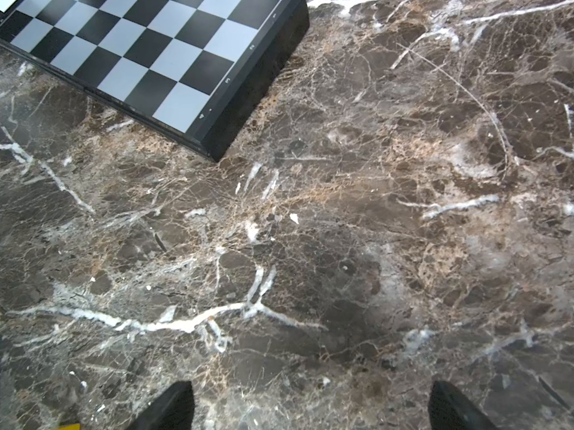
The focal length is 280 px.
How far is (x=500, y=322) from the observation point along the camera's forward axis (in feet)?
0.479

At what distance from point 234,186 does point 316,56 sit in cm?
12.6

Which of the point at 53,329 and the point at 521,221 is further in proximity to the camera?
the point at 53,329

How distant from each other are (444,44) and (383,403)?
0.245 meters

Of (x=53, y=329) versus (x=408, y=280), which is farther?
(x=53, y=329)

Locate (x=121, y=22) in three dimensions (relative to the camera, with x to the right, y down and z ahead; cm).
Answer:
(-14.1, -15.4, 26.5)

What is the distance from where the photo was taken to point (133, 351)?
0.189 m

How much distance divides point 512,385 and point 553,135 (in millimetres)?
150

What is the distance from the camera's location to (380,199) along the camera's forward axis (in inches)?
7.40

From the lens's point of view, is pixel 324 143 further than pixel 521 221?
Yes

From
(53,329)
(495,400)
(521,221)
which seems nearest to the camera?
(495,400)

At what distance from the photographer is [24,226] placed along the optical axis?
9.73 inches

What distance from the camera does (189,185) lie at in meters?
0.226

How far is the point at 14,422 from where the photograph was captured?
0.623ft

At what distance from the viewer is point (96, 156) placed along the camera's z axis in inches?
10.17

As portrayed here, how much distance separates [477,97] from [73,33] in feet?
1.116

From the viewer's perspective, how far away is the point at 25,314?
21.7cm

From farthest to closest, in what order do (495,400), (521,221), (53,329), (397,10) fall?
(397,10) > (53,329) > (521,221) > (495,400)

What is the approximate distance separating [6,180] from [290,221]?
26.1 cm

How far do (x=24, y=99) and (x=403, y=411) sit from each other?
0.414 m

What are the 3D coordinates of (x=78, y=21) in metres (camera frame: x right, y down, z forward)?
(-0.186, -0.162, 0.280)

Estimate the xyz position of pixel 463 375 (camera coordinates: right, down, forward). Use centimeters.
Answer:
(9.5, 8.1, 14.1)

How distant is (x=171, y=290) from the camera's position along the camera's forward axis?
19.8 cm
